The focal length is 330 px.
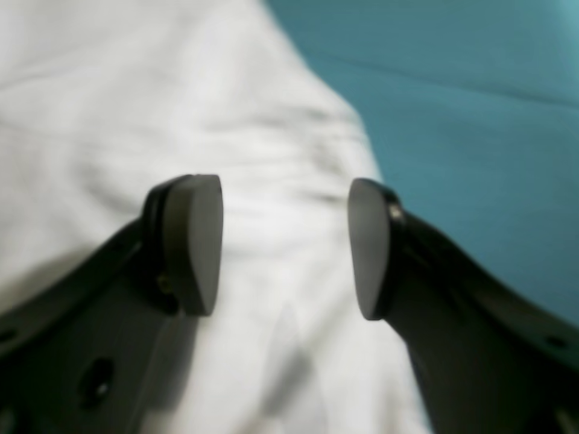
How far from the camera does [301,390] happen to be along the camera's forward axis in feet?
0.507

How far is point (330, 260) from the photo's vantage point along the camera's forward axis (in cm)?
17.2

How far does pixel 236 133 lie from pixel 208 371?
117mm

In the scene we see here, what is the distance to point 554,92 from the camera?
243 millimetres

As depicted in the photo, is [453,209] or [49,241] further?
[453,209]

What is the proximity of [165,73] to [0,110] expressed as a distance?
76 millimetres

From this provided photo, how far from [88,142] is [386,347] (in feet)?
0.588

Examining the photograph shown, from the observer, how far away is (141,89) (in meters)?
0.167

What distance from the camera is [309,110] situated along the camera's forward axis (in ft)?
0.617

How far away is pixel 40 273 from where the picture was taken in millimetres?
139

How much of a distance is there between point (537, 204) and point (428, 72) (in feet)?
0.372

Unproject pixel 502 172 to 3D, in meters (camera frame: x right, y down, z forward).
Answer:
(0.139, -0.029, 0.218)

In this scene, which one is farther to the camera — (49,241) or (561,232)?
(561,232)

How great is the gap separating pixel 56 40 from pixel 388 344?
0.227 meters

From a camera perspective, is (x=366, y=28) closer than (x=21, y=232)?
No

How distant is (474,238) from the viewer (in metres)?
0.203

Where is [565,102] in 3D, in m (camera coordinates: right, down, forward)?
(0.202, -0.084, 0.244)

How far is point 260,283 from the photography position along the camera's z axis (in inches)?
6.38

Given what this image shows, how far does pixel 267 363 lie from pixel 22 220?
127 mm

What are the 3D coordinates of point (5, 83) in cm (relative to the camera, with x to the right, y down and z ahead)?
(-13.1, -6.2, 14.8)

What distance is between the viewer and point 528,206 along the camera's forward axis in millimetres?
218
